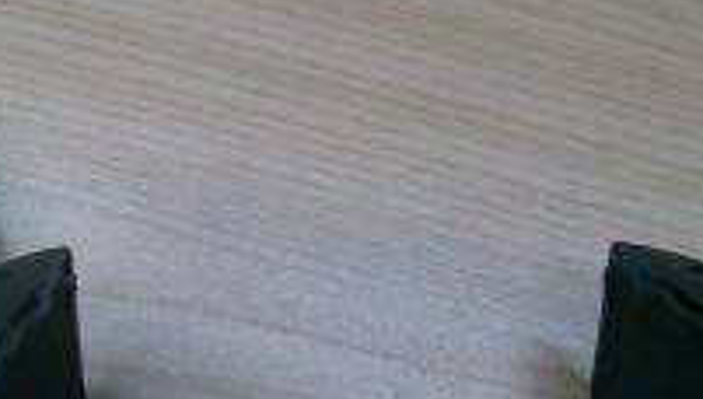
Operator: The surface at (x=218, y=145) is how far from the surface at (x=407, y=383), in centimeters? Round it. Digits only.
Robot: 5
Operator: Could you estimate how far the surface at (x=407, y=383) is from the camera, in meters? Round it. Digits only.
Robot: 0.11
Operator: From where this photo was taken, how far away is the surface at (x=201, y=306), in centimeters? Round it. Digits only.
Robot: 11
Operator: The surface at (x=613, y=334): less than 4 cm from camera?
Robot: No.
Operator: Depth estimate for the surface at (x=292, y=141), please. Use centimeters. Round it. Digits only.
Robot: 13
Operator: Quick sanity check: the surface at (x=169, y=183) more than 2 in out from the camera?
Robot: Yes.
